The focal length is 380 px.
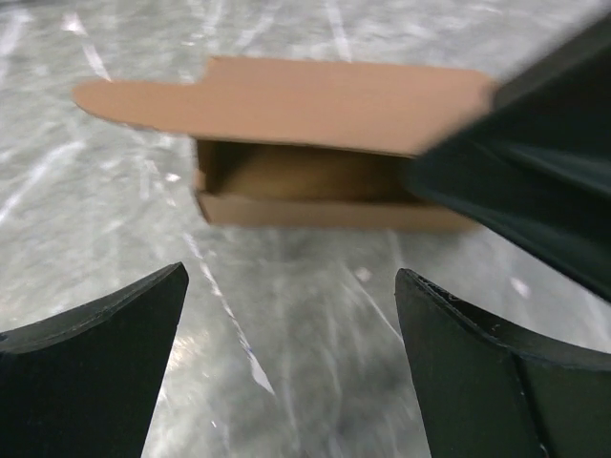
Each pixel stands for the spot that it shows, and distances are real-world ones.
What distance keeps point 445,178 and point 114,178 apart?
8.55 inches

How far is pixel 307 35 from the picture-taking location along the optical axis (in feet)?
1.019

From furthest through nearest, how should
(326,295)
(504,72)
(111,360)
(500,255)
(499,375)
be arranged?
(504,72), (500,255), (326,295), (111,360), (499,375)

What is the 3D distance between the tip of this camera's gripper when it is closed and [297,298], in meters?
0.084

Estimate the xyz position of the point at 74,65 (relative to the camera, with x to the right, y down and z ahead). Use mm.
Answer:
(-172, -125, 278)

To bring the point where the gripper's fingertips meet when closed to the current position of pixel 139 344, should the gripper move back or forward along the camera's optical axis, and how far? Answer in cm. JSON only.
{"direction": "back", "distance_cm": 4.1}

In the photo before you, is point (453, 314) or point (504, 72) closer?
point (453, 314)

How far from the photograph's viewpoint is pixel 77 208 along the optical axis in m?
0.238

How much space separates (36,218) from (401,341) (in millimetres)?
240

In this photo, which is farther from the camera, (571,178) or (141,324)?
(141,324)

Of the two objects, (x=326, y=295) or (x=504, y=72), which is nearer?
(x=326, y=295)

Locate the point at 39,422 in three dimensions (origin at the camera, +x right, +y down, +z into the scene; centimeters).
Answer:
(-5.0, 3.6, 7.0)

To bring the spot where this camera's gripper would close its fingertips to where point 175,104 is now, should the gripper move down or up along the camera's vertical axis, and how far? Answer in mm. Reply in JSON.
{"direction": "up", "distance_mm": 61}

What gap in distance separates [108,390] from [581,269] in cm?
12.0

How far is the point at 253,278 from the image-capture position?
0.232m

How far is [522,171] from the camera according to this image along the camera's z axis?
3.74 inches

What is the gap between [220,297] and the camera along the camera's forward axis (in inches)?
8.90

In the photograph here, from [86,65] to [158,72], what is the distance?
0.053 meters

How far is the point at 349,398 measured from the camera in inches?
8.35

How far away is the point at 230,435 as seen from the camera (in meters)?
0.200

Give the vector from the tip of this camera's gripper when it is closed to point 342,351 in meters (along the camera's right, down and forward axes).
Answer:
(0.028, 0.054, 0.072)

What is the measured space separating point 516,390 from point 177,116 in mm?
115

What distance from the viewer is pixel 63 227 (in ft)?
0.762

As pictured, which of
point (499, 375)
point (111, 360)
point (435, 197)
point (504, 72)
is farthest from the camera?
point (504, 72)

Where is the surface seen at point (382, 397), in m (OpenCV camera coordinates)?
(0.045, 0.096, 0.214)

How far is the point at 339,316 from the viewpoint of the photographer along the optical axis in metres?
0.229

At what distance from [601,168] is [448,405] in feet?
0.218
